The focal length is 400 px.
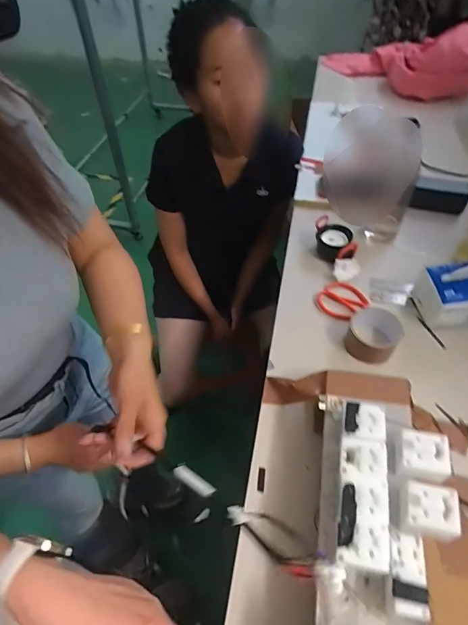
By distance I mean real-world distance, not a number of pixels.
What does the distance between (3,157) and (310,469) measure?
0.54 meters

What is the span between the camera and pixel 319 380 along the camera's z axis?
0.60m

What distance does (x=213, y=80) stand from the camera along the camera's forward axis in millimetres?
848

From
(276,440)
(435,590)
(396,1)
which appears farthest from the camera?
(396,1)

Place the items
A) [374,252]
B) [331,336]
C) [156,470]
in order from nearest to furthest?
1. [331,336]
2. [374,252]
3. [156,470]

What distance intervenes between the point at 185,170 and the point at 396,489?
900 millimetres

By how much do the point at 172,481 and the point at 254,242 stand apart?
85.2cm

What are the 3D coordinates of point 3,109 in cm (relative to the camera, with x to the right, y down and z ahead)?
(-23.7, -20.7, 41.6)

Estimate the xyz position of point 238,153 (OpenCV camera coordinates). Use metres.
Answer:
(0.011, -0.413, 1.085)

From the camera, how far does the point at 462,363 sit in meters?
0.69

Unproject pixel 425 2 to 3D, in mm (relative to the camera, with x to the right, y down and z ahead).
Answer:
(792, -1280, 1790)

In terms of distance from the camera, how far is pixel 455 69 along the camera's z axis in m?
1.24

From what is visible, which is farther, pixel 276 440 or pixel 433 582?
pixel 276 440

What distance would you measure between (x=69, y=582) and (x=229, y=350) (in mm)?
1055

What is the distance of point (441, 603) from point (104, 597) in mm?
387

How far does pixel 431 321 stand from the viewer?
28.12 inches

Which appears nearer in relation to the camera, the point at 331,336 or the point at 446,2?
the point at 331,336

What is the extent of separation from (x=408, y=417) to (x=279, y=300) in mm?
323

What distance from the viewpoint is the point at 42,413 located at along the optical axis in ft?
2.06

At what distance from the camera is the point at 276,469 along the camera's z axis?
1.883 ft

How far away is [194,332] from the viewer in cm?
128.9

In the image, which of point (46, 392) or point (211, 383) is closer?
point (46, 392)

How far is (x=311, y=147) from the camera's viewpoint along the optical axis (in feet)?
3.88
